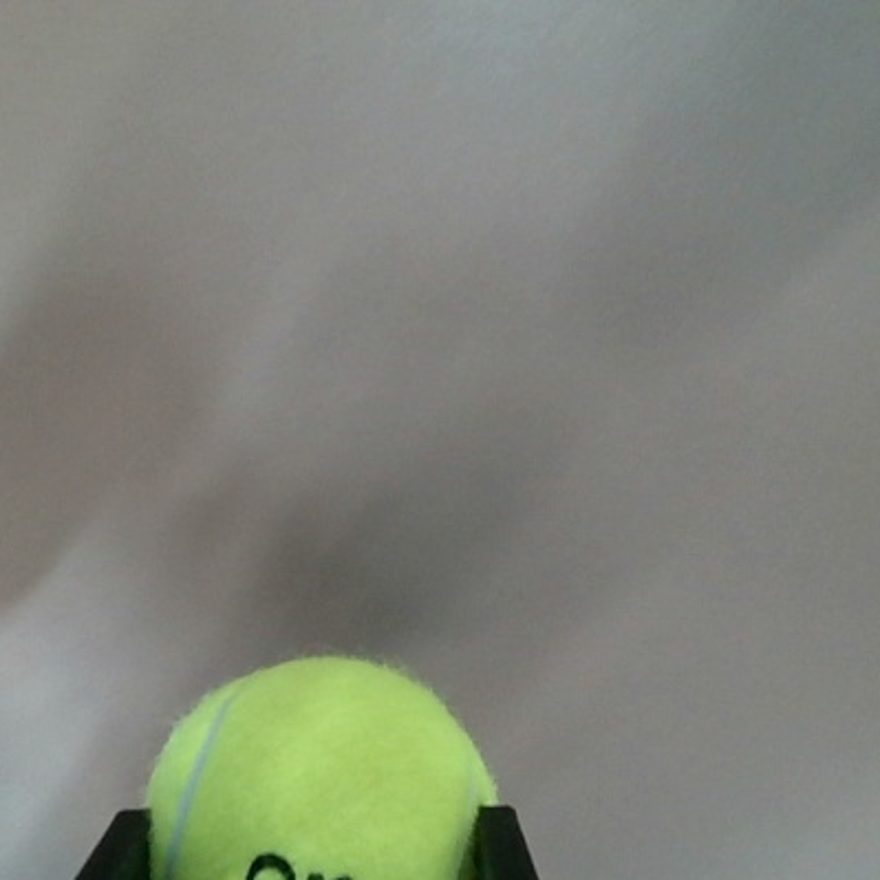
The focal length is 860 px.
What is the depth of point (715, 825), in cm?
39.3
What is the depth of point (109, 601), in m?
0.383
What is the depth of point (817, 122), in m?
0.268
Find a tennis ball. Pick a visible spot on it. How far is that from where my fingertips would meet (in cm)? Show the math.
Where the fingertips would meet: at (314, 843), depth ≈ 16.4 cm
Tennis ball: at (318, 792), depth ≈ 13.4 cm
Forward = object depth - fingertip depth = 13.4 - 16.4 = -3.0 cm
Right of the fingertips ≈ 0.3 cm
Down from the fingertips ≈ -1.9 cm
Distance = sqrt(forward^2 + right^2 + down^2) = sqrt((-3.0)^2 + 0.3^2 + (-1.9)^2) = 3.6 cm
